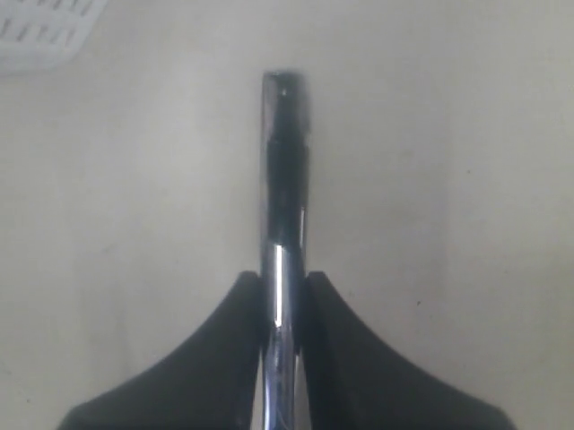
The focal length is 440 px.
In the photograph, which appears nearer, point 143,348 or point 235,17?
point 235,17

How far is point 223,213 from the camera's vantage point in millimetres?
145

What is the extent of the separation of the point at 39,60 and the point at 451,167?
0.123 meters

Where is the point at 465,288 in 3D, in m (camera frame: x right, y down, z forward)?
(0.061, 0.032, 0.150)

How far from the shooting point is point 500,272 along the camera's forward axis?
0.487 ft

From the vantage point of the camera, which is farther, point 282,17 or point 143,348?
point 143,348

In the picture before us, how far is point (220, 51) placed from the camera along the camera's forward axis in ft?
0.441

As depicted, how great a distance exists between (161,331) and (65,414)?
4.7 cm

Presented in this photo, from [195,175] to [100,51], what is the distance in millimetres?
46

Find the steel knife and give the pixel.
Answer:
(284, 179)

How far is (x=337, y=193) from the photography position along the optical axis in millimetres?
143

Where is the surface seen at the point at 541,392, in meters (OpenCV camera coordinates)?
(0.091, 0.070, 0.158)

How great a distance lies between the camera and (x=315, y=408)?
94 mm

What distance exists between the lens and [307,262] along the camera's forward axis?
149mm

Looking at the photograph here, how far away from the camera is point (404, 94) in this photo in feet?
0.448

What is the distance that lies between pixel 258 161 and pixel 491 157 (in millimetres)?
74

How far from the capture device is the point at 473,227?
0.145 meters
